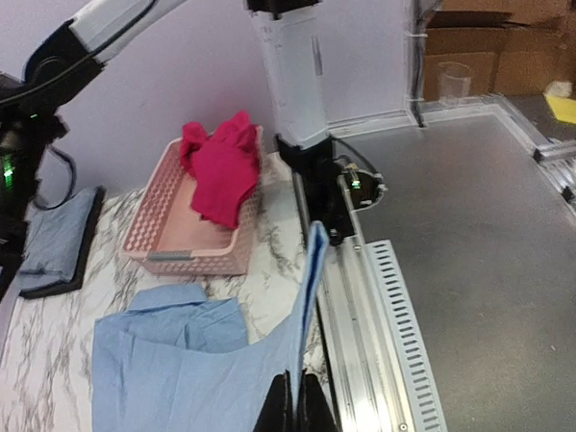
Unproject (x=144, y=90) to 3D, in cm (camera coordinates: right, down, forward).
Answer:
(-29.7, -25.9, 59.5)

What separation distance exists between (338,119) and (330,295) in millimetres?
414

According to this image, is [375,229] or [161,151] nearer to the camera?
[375,229]

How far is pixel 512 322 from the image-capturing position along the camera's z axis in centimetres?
36.1

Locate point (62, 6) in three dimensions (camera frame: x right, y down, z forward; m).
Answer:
(-0.428, -0.396, 0.422)

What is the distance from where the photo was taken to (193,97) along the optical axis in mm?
624

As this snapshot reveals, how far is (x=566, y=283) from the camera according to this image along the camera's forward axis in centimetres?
36.7

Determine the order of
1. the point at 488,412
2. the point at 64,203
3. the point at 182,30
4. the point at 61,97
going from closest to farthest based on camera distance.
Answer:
the point at 61,97
the point at 488,412
the point at 182,30
the point at 64,203

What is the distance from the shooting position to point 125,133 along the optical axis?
2.176 ft

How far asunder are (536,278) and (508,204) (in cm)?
15.0

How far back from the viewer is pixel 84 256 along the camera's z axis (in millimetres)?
596

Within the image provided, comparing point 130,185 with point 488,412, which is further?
point 130,185

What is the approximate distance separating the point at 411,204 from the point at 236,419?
42.6 cm

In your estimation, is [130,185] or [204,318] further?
[130,185]

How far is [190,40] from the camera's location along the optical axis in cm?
53.1

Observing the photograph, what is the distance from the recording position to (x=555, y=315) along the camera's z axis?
0.345 meters

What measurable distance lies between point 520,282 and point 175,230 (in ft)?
1.974

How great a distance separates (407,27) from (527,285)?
1.674 feet

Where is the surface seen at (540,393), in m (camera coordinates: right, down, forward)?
(0.328, 0.231, 0.288)

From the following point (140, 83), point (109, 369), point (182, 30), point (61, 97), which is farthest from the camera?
point (140, 83)

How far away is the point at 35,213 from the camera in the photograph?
2.371ft

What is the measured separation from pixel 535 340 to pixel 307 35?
1.615 ft

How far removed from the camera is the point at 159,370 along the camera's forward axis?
1.364ft
